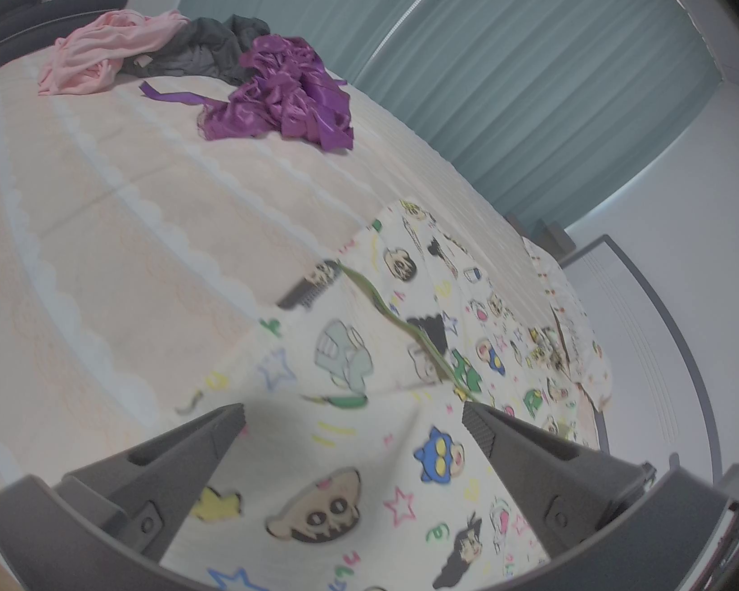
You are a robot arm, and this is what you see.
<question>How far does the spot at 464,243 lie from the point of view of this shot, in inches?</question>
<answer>16.4</answer>
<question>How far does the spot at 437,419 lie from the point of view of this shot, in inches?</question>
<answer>6.3</answer>
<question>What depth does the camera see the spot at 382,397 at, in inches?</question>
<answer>5.7</answer>
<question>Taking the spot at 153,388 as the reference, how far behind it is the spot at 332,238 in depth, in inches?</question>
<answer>4.9</answer>
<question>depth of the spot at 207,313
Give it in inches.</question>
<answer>4.2</answer>
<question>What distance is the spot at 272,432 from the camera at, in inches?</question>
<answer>3.8</answer>
